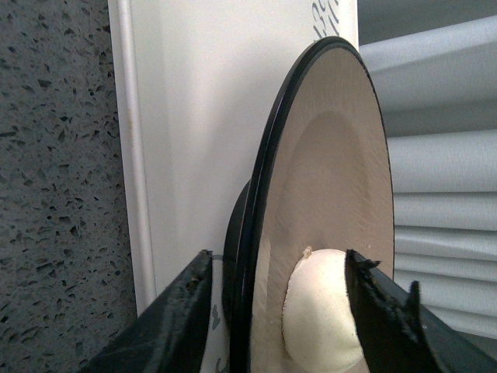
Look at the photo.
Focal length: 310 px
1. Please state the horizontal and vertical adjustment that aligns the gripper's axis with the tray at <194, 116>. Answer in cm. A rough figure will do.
It's 3 cm to the left and 3 cm up.
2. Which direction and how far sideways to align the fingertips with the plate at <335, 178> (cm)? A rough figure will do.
From here, 5 cm to the right.
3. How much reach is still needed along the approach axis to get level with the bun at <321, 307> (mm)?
It's 15 mm.
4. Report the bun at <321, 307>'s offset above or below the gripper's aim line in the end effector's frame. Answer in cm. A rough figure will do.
The gripper's vertical error to the bun at <321, 307>, expressed in its own frame, is 4 cm down.
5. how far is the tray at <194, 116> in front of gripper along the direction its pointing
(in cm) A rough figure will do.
Roughly 5 cm ahead of the tips.
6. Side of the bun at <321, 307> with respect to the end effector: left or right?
Right, that's it.
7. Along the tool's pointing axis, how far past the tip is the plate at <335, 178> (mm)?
I'd say 102 mm.
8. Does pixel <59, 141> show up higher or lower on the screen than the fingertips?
Pixel <59, 141> is higher in the photo.
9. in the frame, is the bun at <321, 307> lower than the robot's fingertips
Yes.
